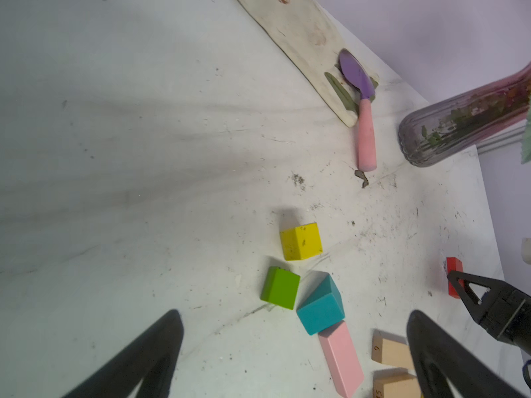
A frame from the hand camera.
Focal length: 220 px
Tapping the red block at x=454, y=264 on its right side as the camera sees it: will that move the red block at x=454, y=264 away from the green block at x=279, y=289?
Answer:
No
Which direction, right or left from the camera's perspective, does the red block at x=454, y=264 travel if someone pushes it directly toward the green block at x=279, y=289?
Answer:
Left
